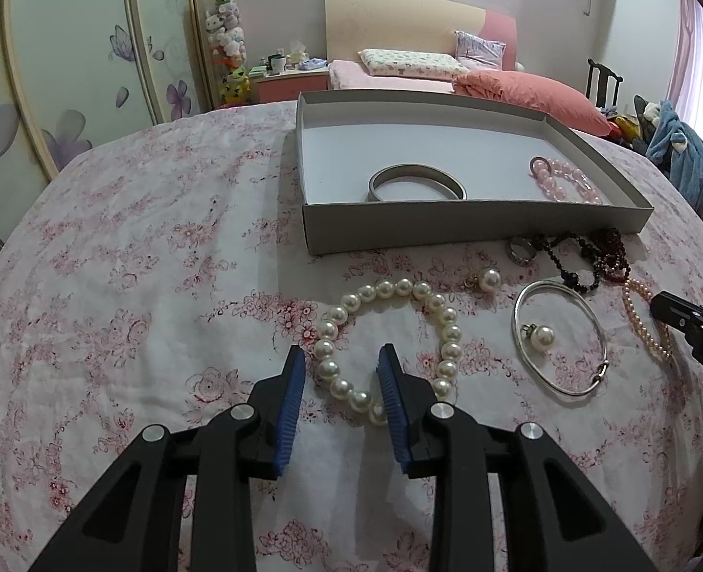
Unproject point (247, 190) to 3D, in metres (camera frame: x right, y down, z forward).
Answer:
(-0.078, -0.071, 0.208)

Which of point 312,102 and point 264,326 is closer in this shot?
point 264,326

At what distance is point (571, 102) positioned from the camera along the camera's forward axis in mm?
904

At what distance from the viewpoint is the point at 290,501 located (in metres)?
0.09

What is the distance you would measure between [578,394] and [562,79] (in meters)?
3.20

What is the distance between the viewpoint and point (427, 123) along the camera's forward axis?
0.29 metres

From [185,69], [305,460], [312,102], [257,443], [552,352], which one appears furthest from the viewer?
[185,69]

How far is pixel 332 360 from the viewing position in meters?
0.13

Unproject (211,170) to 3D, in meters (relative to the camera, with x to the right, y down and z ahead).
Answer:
(-0.123, -0.102, 0.232)

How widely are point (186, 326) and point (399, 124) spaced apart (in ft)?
0.91

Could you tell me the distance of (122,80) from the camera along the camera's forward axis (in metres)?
0.75

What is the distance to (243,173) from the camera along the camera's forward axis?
0.736ft

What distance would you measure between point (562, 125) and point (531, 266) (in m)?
0.28

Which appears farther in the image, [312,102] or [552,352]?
[312,102]

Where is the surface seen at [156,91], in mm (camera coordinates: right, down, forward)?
(-932, -935, 1000)

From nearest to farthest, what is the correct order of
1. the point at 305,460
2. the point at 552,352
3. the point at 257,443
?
the point at 257,443
the point at 305,460
the point at 552,352

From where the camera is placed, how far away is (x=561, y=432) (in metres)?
0.10

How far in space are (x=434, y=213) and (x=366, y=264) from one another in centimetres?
4.6

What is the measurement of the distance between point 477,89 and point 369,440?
1.52 meters

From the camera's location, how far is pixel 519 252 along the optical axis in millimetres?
174

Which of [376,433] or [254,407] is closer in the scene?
[254,407]

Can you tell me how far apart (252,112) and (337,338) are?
0.33m

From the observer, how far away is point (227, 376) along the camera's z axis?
4.82 inches
